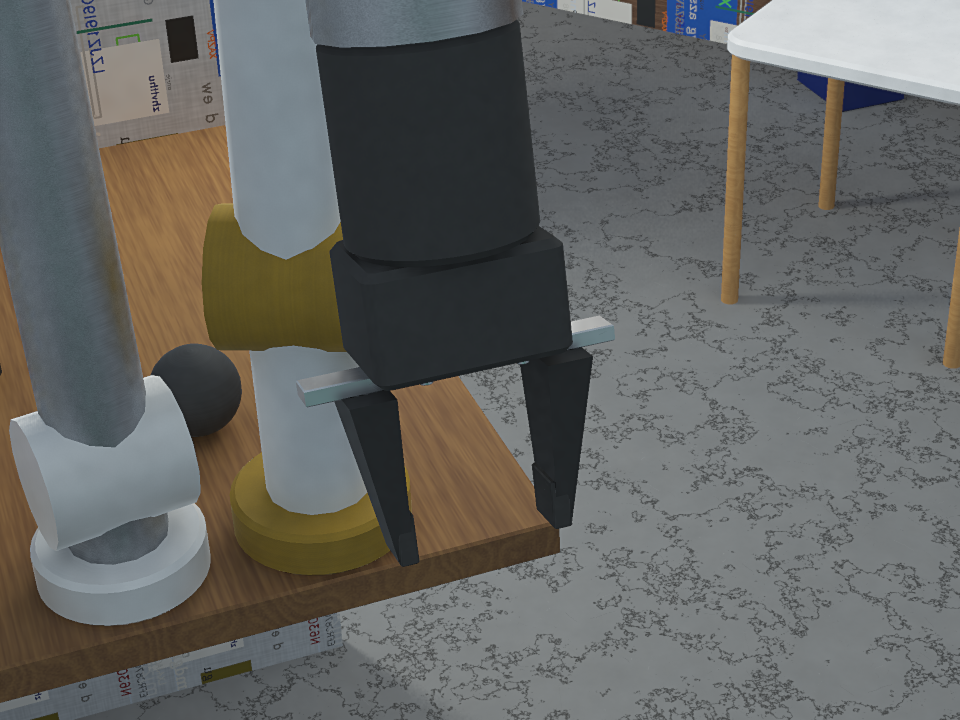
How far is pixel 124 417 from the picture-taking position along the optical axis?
3.700ft

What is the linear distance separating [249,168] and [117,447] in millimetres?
199

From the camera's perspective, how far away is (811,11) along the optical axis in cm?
274.6

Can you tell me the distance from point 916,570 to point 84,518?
146.1cm

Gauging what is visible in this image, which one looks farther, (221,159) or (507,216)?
(221,159)

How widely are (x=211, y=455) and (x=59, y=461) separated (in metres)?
0.227

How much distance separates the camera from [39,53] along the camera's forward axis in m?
1.011

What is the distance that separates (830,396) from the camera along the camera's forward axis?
105.21 inches

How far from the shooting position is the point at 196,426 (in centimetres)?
132.3

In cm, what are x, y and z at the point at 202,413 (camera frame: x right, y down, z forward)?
(-20.5, 4.0, 131.6)

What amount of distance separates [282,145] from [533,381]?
48.7cm

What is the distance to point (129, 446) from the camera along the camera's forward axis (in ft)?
3.717

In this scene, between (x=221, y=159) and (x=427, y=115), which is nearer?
(x=427, y=115)

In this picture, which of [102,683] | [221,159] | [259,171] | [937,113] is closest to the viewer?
[259,171]

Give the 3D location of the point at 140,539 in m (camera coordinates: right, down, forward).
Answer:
(-0.223, 0.118, 1.171)

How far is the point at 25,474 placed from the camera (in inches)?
45.84

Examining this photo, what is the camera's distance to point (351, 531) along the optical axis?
119.5 centimetres
